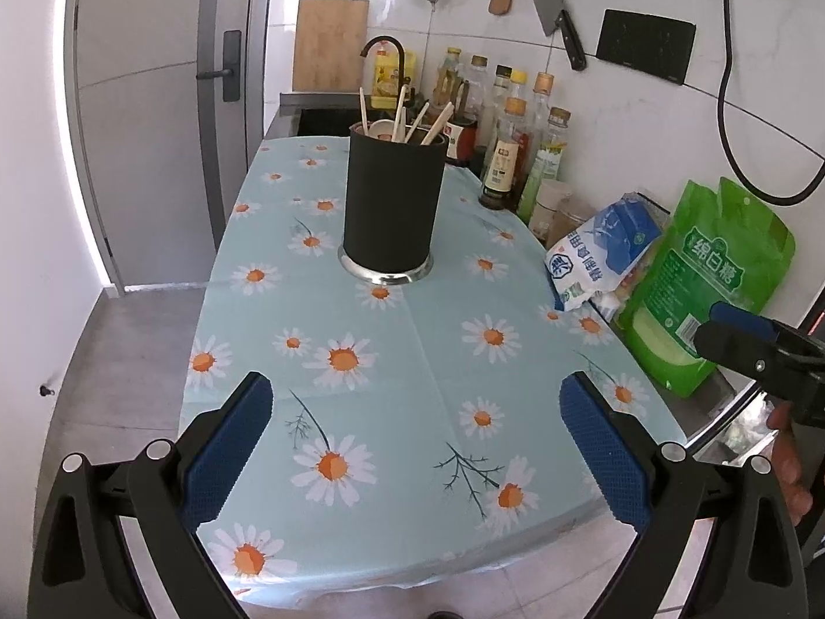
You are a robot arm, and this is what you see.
Where would you grab the green sugar bag @ (725, 248), its left or right side, to pull it in toward the middle of the image?
A: right
B: left
=> B
Left or right: which direction should I push the green sugar bag @ (725, 248) to widen its gap from the photo's centre line?
A: right
B: left
=> A
